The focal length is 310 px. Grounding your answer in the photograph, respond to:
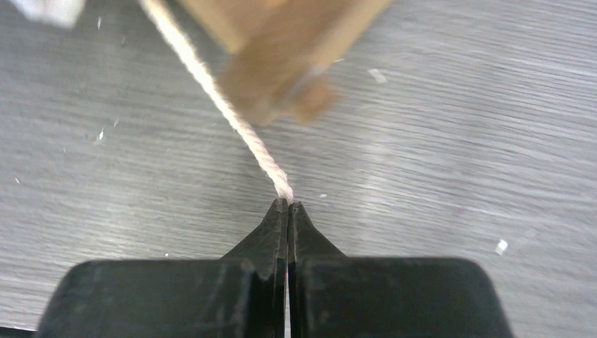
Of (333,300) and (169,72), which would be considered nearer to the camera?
(333,300)

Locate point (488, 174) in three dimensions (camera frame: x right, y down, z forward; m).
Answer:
(0.110, 0.001, 0.171)

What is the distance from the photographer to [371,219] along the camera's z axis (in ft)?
0.56

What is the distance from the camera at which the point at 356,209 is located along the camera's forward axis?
17.0cm

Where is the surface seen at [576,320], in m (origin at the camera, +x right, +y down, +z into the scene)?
(0.174, 0.091, 0.187)

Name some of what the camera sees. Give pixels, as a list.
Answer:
- thin cream cord (225,112)

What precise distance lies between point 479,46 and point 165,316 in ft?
0.63

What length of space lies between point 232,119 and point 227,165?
25 millimetres

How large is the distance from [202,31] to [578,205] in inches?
9.18

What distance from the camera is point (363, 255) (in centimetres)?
17.4

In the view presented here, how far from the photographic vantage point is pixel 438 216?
173 millimetres

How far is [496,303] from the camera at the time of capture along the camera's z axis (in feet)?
0.11

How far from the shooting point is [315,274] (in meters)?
0.04

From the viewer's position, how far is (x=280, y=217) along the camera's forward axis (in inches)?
4.73

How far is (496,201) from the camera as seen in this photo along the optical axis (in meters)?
0.17

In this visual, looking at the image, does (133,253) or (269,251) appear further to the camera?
(133,253)

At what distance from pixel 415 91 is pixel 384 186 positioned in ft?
0.18
